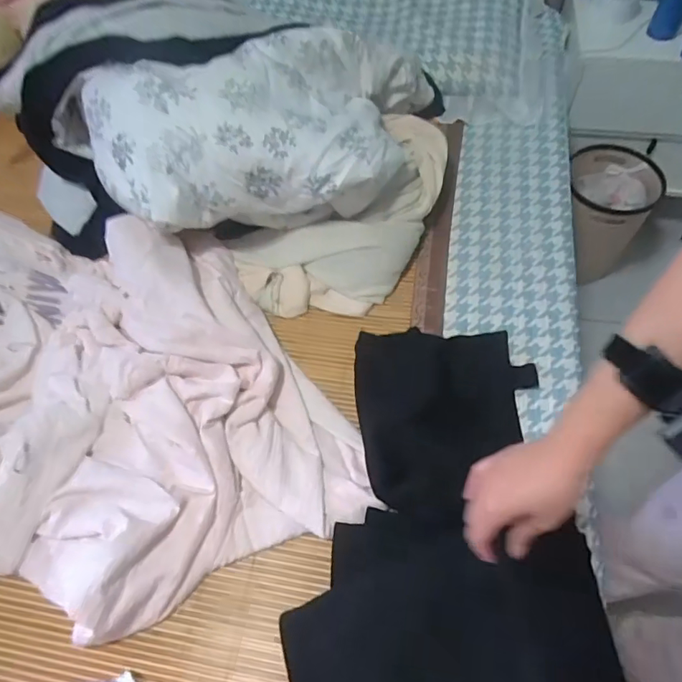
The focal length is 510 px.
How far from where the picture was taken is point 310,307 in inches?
34.74

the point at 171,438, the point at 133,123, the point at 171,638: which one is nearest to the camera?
the point at 171,638

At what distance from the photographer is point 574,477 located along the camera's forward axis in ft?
1.34

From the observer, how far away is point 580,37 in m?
1.24

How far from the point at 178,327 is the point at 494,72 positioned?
2.757 feet

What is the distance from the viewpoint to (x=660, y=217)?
1.58m

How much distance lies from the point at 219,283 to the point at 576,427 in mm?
591

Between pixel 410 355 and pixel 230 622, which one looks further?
pixel 410 355

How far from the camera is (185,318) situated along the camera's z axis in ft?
2.55

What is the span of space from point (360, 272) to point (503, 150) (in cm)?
42.5

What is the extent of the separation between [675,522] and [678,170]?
43.73 inches

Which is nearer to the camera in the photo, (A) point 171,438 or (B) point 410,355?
(A) point 171,438

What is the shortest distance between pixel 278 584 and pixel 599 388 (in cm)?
46.2

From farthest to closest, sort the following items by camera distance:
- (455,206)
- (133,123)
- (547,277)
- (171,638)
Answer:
(455,206) → (547,277) → (133,123) → (171,638)

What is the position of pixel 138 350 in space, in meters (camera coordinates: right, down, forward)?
(-0.307, 0.014, 0.772)

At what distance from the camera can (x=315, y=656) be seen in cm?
56.4

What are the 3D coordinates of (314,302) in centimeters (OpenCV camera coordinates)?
(-4.6, -6.6, 88.7)

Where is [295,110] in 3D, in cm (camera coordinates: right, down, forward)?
(-7.5, -37.4, 83.1)

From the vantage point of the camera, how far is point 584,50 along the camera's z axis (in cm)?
122.0

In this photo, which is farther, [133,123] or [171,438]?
[133,123]

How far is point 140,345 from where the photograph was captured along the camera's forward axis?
2.583 feet

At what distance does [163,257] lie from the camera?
2.801ft

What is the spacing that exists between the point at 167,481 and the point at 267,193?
455 mm
